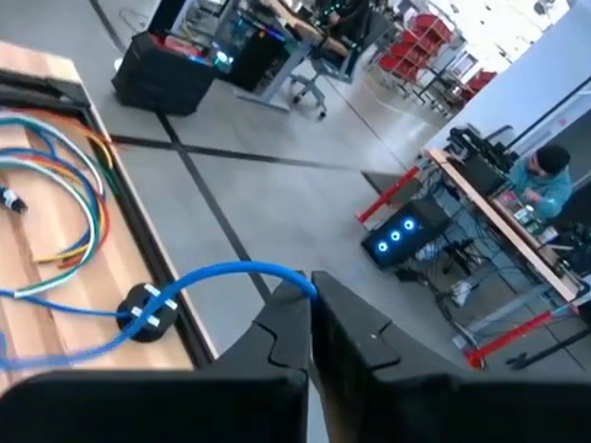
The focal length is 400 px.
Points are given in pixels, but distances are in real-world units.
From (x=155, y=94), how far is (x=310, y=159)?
1.414 m

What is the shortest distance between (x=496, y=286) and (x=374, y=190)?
1.311 meters

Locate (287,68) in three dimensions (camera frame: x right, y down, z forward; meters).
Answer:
(-0.071, -1.262, 3.250)

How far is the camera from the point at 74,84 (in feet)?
2.221

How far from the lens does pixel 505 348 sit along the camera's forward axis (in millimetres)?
3014

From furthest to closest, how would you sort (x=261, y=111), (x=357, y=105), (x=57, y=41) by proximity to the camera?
(x=357, y=105) → (x=261, y=111) → (x=57, y=41)

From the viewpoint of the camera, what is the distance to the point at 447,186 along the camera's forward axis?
2.978 meters

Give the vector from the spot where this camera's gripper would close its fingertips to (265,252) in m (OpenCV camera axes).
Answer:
(-0.165, 0.146, 1.973)

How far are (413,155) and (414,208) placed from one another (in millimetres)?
2673

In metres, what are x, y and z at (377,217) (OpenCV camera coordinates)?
(0.652, -0.036, 3.248)

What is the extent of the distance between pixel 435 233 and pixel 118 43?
95.01 inches

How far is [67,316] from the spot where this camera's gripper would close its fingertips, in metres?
0.432

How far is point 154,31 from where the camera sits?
6.973ft

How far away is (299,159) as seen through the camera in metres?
3.112

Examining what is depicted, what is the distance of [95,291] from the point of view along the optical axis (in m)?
0.480

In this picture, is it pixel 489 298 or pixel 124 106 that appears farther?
pixel 489 298

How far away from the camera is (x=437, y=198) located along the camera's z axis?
305.1 cm

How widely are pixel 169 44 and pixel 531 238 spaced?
8.107 feet

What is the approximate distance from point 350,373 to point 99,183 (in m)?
0.614

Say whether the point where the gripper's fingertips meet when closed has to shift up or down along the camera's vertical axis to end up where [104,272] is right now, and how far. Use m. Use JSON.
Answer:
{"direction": "down", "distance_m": 0.050}

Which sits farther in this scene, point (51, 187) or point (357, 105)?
point (357, 105)

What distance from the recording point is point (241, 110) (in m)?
3.045

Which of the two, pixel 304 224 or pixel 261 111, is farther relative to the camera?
pixel 261 111

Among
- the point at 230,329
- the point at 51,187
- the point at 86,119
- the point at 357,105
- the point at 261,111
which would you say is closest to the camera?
the point at 51,187

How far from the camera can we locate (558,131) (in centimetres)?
337.9

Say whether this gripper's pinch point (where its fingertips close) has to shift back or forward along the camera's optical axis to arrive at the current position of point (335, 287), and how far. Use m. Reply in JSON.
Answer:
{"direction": "back", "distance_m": 0.021}

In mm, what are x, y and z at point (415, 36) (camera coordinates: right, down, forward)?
(1550, -2407, 5213)
